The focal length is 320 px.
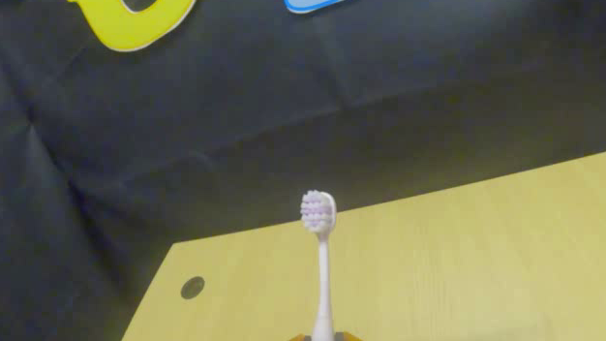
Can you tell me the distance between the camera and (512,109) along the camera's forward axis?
15.32 inches

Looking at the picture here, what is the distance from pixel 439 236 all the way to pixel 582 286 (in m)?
0.230

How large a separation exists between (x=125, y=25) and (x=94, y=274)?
31.97 inches

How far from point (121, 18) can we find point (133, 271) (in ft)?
2.973

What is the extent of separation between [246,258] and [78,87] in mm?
601

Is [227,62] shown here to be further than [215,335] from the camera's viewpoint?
Yes

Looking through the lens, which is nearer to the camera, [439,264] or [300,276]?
[439,264]

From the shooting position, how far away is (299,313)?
395mm

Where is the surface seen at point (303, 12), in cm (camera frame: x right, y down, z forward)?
(-0.3, -26.2, 39.9)

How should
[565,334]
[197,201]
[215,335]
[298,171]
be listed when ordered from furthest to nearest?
[197,201] → [298,171] → [215,335] → [565,334]

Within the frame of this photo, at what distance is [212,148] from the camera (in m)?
0.582

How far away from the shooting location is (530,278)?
0.939 ft

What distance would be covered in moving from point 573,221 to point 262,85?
0.531 m

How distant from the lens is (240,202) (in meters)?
0.645

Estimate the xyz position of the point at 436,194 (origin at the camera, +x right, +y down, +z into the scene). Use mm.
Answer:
(231, 43, 504)

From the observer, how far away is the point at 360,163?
0.520 m

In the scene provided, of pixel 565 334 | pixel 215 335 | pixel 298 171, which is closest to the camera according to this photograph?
pixel 565 334

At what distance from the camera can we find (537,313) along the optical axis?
0.795ft

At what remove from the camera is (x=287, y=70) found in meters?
0.460

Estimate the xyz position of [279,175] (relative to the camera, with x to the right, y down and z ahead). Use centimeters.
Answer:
(-4.4, 1.1, 58.0)

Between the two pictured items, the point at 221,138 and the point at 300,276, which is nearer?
the point at 300,276

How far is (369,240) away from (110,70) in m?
0.635

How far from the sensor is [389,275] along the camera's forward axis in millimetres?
397
